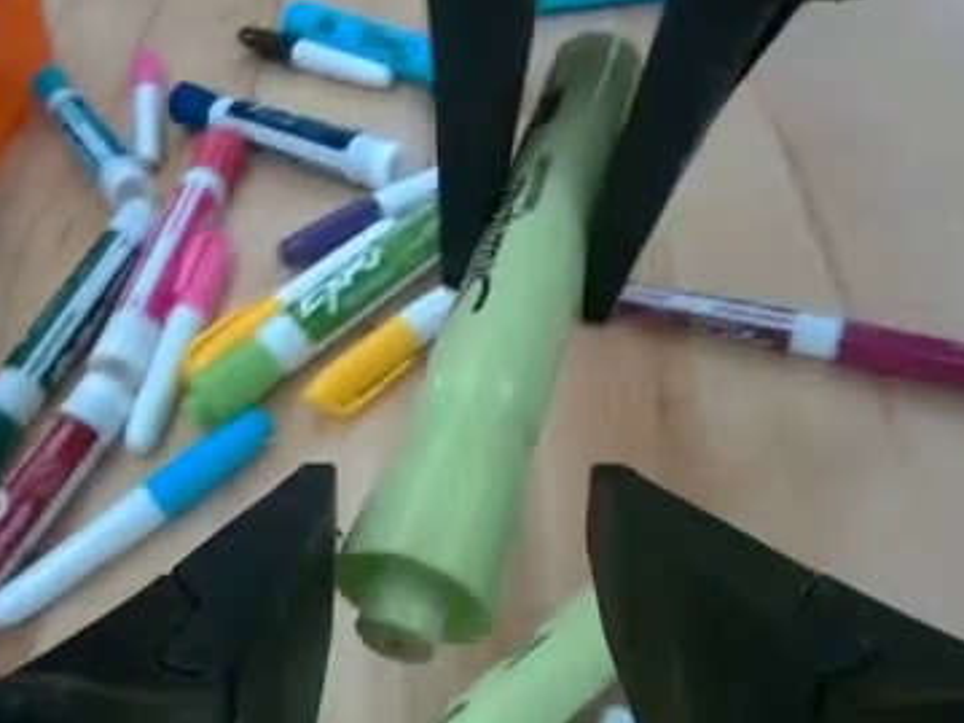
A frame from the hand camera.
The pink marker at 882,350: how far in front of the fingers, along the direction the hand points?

Around 4.5 inches.

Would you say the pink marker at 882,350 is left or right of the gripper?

Right.

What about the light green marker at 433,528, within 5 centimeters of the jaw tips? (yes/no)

Yes.

